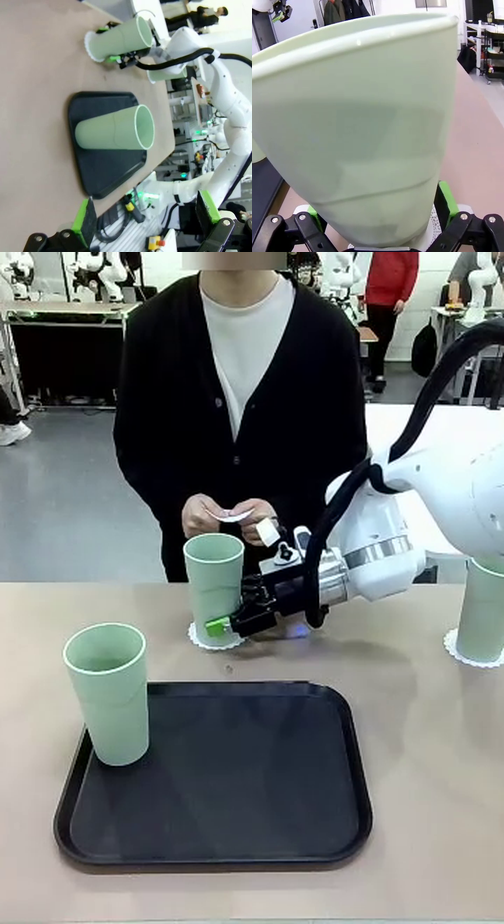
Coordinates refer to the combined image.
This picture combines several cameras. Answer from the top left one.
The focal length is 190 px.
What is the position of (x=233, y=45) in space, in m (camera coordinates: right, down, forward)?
(2.256, -1.703, 3.325)

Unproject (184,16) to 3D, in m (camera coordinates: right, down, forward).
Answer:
(1.029, -1.966, 2.915)

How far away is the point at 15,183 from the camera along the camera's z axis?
277 millimetres

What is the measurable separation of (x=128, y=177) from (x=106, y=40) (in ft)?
1.301

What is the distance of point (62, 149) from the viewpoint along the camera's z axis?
0.381 m

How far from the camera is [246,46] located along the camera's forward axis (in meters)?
3.339

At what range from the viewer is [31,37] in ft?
1.084

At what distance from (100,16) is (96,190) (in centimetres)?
53.2

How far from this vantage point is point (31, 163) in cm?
31.4

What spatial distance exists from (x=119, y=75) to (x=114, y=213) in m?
0.524

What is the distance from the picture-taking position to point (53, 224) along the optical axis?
325mm

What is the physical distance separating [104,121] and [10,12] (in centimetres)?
30.0

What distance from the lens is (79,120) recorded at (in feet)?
1.428

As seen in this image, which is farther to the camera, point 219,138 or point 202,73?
point 202,73

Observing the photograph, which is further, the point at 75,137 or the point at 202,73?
the point at 202,73

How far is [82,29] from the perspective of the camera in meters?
0.472

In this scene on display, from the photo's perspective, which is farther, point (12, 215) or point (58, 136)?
point (58, 136)

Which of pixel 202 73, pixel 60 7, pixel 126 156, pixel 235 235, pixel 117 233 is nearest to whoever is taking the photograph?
pixel 235 235

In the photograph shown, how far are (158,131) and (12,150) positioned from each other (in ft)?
2.170

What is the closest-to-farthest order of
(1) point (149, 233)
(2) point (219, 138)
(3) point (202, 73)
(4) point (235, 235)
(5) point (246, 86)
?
(4) point (235, 235), (1) point (149, 233), (2) point (219, 138), (3) point (202, 73), (5) point (246, 86)

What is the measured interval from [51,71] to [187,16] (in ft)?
11.033

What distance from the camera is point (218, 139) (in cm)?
213.8

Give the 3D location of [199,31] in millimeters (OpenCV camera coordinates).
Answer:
(1466, -1929, 3341)
